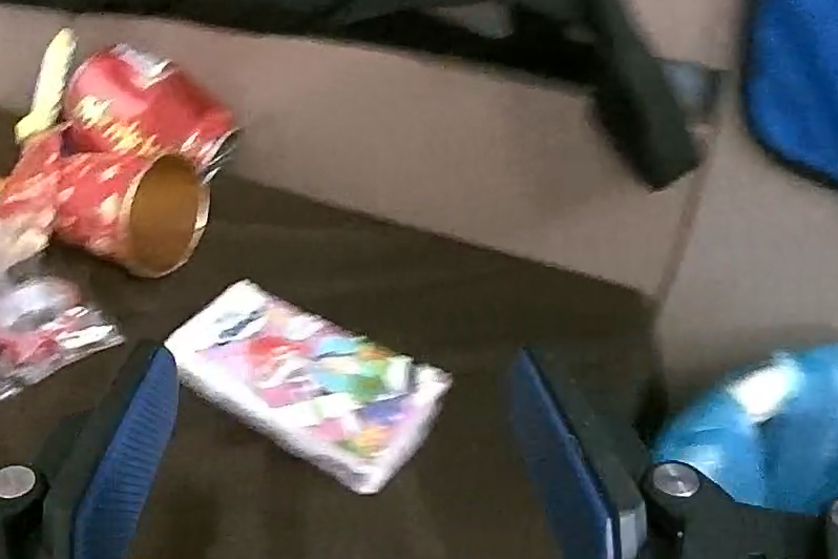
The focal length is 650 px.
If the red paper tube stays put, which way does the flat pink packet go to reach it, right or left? left
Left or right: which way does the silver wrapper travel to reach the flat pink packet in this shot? right
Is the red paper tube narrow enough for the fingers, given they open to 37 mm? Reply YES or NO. NO
